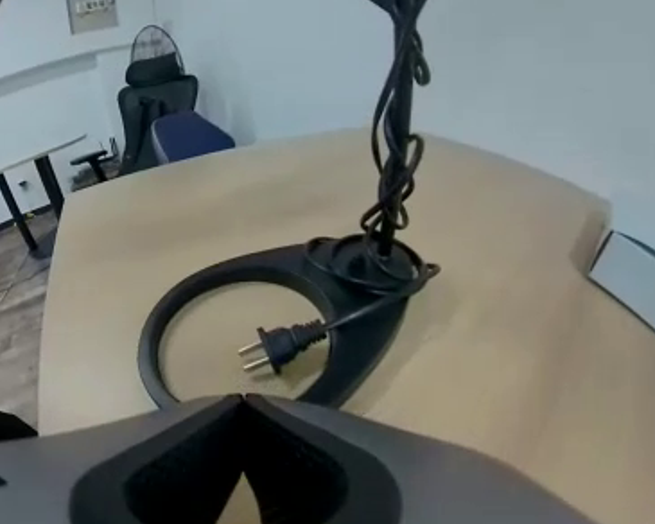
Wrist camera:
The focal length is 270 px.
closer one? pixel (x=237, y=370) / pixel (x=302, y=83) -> Pixel (x=237, y=370).
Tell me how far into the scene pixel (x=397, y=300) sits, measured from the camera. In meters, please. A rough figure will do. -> 0.18 m.
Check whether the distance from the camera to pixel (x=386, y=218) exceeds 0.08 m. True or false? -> True.
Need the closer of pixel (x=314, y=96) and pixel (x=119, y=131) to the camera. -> Pixel (x=314, y=96).
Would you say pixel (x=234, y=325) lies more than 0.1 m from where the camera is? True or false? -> True.
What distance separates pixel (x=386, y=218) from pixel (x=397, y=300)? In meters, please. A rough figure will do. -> 0.06 m.
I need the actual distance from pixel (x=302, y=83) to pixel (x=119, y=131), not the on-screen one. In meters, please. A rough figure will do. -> 2.21 m.
